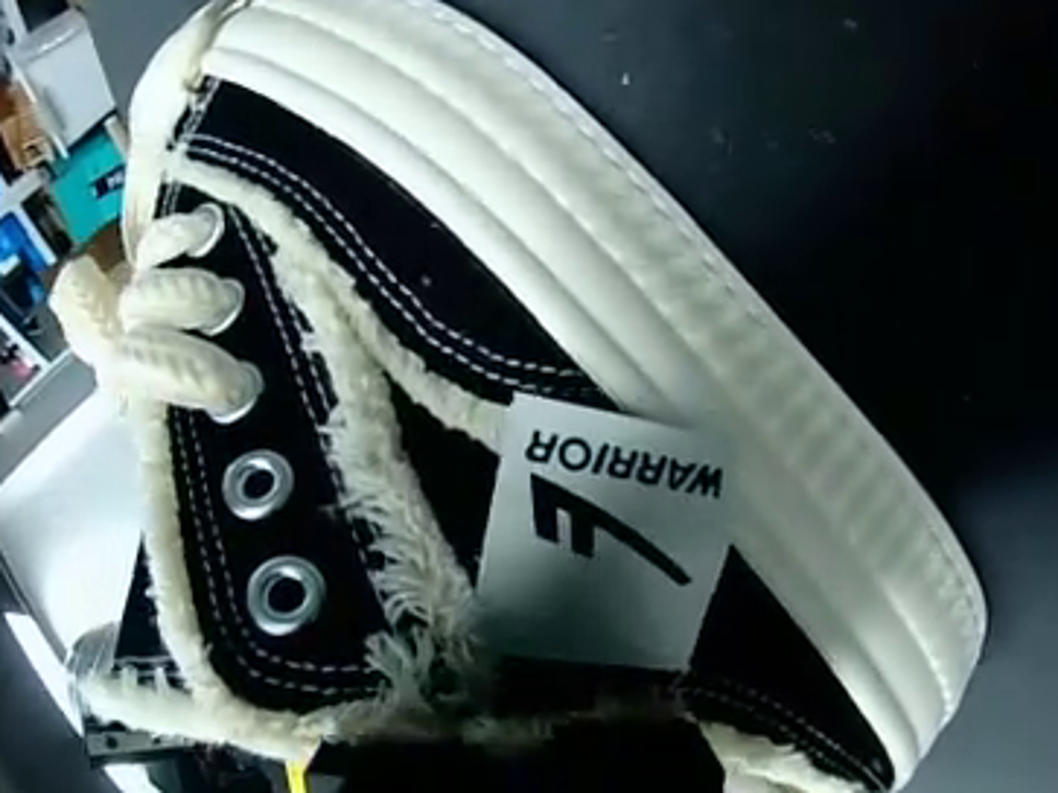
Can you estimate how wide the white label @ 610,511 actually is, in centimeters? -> Around 3 centimeters
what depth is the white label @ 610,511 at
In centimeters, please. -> Around 8 centimeters
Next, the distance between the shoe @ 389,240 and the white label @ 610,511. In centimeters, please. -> Around 5 centimeters
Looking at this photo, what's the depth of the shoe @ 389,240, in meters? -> Around 0.09 meters
